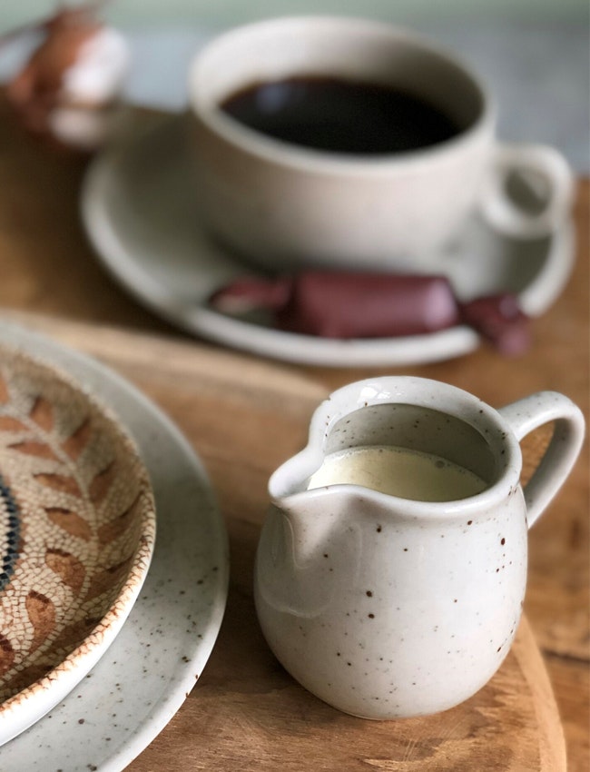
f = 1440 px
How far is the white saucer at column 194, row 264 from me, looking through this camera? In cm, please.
Estimated at 45.9 centimetres.
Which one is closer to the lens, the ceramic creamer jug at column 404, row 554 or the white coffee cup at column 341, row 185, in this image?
Should be the ceramic creamer jug.
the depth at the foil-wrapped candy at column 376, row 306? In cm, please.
The depth is 42.2 centimetres.
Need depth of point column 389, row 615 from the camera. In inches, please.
I'd say 11.6 inches.
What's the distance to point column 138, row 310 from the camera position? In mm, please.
Around 447 millimetres.
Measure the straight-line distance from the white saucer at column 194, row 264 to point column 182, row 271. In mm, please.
About 6 millimetres apart.
